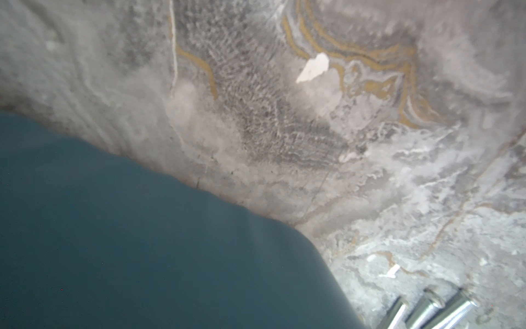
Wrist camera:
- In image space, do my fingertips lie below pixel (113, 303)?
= no
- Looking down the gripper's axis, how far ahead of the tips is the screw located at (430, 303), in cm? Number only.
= 0.7
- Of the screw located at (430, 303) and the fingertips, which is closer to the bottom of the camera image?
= the screw located at (430, 303)
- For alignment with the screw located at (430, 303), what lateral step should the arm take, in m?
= 0.113 right
